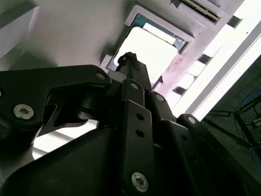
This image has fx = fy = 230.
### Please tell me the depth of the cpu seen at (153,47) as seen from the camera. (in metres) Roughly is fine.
0.19 metres

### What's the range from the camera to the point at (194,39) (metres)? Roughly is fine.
0.19 metres

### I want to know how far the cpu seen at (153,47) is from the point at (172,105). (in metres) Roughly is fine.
0.08 metres

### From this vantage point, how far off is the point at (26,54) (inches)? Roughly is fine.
8 inches

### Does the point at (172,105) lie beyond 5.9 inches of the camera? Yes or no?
yes

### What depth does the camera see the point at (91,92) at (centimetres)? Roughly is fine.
11 centimetres

